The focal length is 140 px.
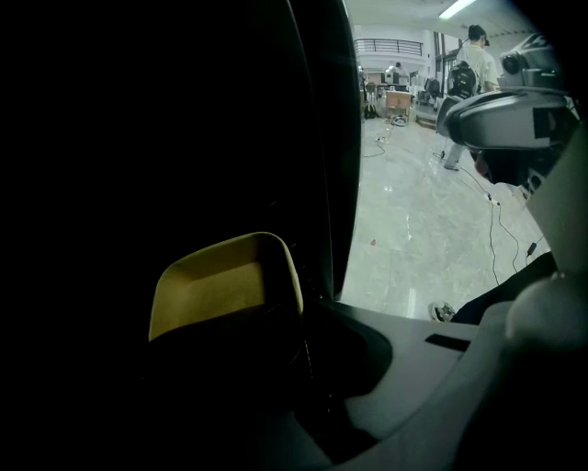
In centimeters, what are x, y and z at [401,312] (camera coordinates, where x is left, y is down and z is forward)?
(-48.4, 36.2, 49.0)

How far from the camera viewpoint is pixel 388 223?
0.795 metres

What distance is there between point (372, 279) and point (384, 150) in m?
1.669

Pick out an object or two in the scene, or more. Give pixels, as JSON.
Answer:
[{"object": "container", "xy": [225, 281]}]

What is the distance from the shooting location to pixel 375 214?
86.3 centimetres

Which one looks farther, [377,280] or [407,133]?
[407,133]

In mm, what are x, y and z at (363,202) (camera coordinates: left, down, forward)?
(-508, -226, 957)

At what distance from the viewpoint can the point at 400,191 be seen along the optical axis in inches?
36.61

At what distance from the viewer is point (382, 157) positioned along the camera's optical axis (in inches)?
51.47

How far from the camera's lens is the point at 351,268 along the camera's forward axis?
69.4cm

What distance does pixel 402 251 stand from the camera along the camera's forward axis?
25.94 inches

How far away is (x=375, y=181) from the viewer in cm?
107.2

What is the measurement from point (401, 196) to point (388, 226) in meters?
0.360

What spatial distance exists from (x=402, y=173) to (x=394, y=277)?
106.4 cm

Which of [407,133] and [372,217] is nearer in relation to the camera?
[372,217]

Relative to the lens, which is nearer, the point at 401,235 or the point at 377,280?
the point at 377,280

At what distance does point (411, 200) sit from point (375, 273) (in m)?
0.691

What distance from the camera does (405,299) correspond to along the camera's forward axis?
20.33 inches
